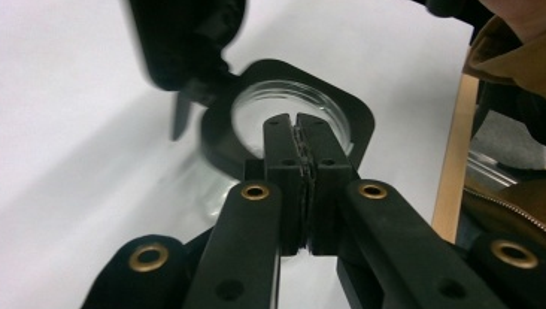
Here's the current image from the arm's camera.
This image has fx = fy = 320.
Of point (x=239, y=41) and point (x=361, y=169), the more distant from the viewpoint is point (x=239, y=41).
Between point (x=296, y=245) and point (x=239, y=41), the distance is 27 centimeters.
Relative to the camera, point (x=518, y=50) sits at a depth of 21 centimeters.
